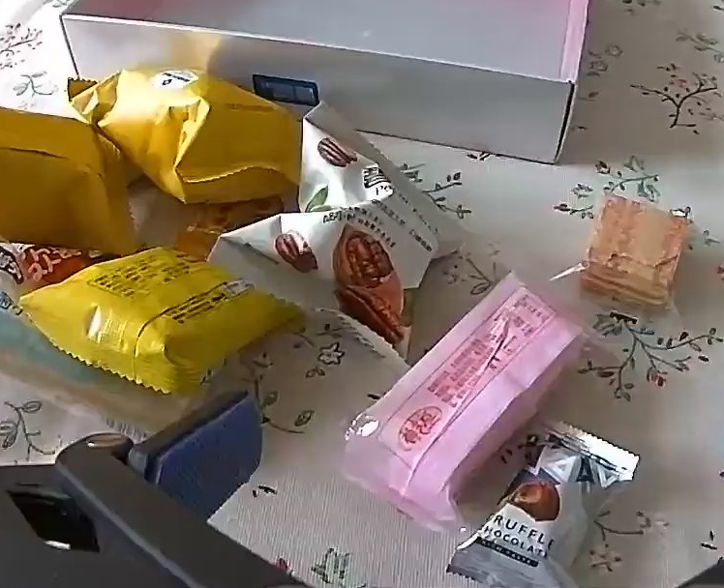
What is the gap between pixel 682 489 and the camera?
0.218 meters

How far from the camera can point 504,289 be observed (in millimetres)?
240

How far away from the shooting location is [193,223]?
0.952ft

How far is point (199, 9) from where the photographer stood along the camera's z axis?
397mm

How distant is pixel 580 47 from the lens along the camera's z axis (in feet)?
0.953

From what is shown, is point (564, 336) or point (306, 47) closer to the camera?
point (564, 336)

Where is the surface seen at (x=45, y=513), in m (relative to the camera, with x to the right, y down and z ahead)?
(-0.041, 0.028, 0.082)

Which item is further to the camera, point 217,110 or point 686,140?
point 686,140

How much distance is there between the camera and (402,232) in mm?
231

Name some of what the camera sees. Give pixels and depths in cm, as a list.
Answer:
- white nut-printed bag (355, 248): 22.6 cm
- small silvery truffle-chocolate sachet (534, 514): 20.0 cm
- rectangular pink plastic-wrapped wafer pack (471, 393): 21.6 cm

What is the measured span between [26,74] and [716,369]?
0.392 meters

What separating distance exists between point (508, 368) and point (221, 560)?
16.3 centimetres

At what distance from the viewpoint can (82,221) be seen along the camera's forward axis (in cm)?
26.3

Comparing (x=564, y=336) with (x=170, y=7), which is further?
(x=170, y=7)

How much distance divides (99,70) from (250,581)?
0.335m

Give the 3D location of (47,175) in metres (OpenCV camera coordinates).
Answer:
(-0.119, -0.041, 0.251)

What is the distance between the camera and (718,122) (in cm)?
32.4

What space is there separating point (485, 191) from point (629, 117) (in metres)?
0.092
